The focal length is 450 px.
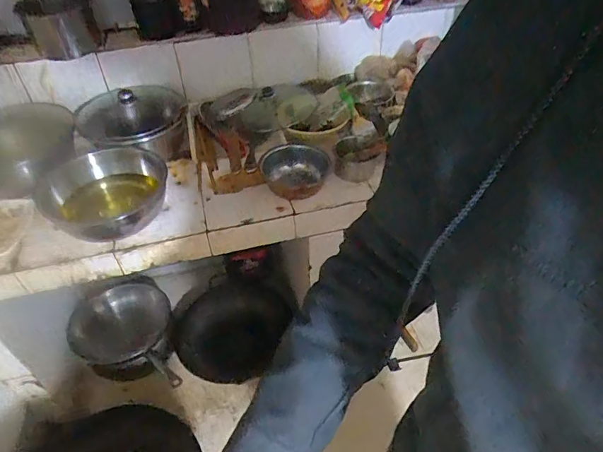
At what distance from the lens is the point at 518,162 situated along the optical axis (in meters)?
0.216

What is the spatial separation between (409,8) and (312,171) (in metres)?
0.617

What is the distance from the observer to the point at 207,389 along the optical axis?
55.35 inches

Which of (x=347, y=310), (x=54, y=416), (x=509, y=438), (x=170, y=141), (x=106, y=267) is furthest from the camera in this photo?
(x=54, y=416)

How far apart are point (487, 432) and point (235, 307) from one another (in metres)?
1.424

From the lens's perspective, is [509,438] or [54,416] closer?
[509,438]

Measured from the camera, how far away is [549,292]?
209 millimetres

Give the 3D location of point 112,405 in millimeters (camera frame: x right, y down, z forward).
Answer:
(-591, 559, 1391)

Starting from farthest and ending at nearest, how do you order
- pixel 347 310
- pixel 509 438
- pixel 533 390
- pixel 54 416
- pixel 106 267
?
pixel 54 416
pixel 106 267
pixel 347 310
pixel 509 438
pixel 533 390

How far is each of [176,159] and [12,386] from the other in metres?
0.723

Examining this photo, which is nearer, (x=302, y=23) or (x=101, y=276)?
(x=101, y=276)

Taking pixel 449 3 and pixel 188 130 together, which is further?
pixel 449 3

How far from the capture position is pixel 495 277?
234mm

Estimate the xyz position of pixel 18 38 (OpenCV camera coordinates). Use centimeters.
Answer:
(-71.3, -47.3, 112.5)

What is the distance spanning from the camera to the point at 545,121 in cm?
20.5

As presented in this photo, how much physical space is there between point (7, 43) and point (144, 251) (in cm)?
69.2

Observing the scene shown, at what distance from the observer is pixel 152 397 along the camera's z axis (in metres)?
1.474

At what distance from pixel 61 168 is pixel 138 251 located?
0.268 metres

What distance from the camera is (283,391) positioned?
0.402 metres

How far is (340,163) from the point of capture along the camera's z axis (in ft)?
3.635

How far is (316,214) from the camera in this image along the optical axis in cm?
103.6

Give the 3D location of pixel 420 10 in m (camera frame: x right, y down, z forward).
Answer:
(0.352, -0.641, 1.324)

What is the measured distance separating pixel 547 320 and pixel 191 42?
123.8 centimetres
